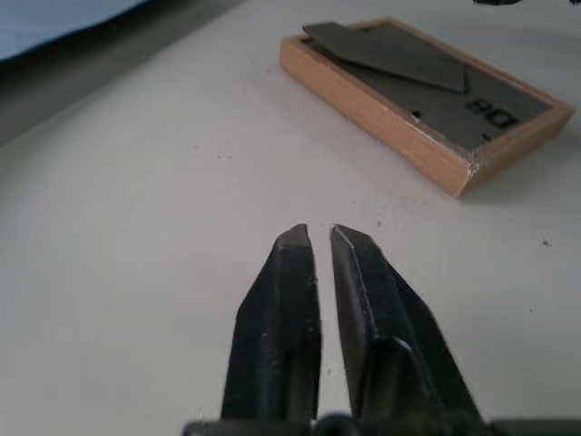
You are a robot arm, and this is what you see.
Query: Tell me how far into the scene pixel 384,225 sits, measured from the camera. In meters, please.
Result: 0.187 metres.
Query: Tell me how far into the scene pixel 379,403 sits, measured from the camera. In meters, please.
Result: 0.067 metres.
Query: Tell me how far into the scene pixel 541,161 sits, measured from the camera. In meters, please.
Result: 0.236 metres.
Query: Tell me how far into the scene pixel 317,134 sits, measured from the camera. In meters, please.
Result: 0.233 metres.
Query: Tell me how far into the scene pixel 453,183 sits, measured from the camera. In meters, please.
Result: 0.192 metres.
